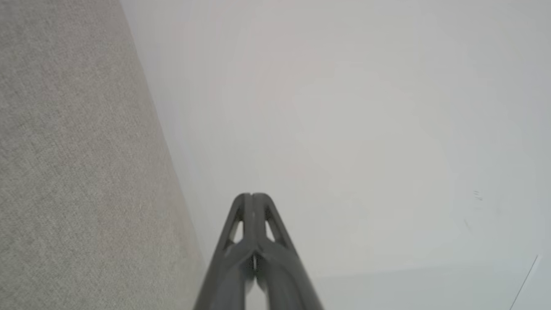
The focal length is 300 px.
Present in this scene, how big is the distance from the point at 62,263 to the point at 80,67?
0.150 m

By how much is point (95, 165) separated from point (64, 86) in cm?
6.3

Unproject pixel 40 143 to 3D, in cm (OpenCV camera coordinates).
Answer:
(-15.0, -0.7, 18.1)

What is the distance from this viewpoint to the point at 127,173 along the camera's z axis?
27.4 cm

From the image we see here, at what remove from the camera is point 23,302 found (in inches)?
6.15

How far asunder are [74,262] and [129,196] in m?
0.085

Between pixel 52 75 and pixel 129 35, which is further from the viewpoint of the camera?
pixel 129 35

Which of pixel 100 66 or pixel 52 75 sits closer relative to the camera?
pixel 52 75

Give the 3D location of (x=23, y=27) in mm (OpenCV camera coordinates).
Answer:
(-162, -82, 179)

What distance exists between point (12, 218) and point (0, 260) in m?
0.023

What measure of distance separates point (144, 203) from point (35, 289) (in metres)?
0.136

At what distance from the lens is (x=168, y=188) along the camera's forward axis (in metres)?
0.369

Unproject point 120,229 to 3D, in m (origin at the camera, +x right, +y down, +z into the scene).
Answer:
(-0.133, 0.064, 0.251)

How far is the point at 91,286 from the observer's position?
207 millimetres

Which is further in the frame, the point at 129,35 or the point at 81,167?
the point at 129,35

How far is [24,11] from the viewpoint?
0.597 ft

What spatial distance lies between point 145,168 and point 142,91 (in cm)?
9.2

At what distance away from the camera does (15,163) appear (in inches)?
6.35

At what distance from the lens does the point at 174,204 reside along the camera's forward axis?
0.377 metres

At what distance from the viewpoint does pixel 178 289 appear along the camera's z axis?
13.52 inches

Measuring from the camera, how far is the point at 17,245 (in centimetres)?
15.7
